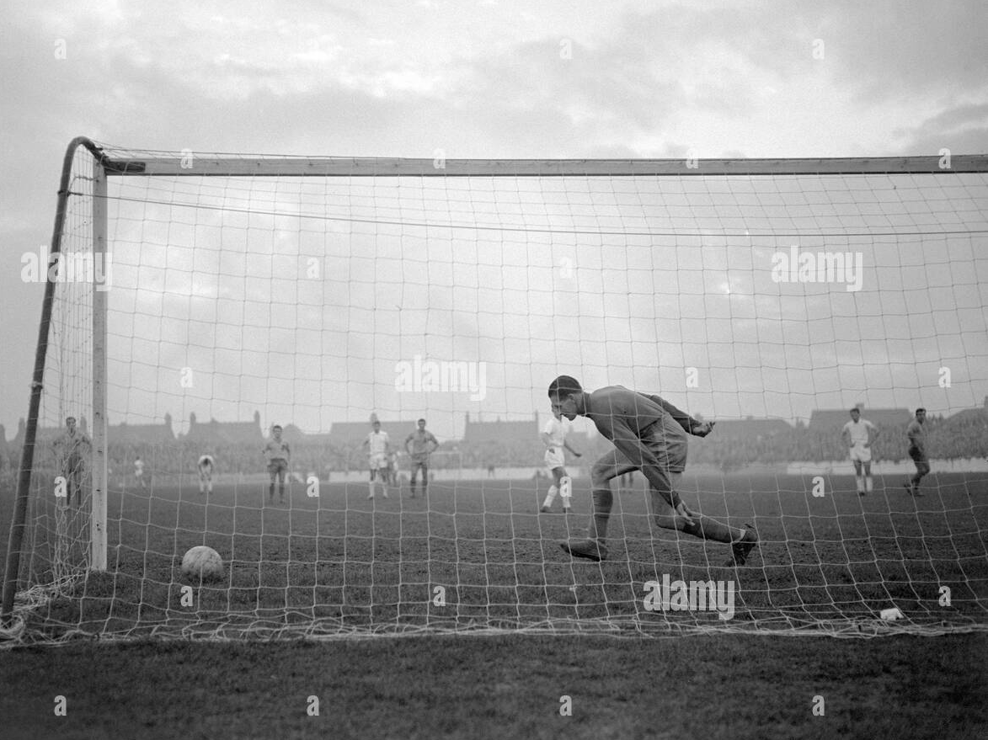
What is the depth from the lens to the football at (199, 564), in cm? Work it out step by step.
Edges: (180, 564), (223, 564)
True size across the line of sight ~ 35.6 cm
Size in pixels = 223 - 180 = 43 px
Focal length ~ 780 px
Depth = focal length * true size / size in pixels = 780 * 35.6 / 43 = 645.8 cm
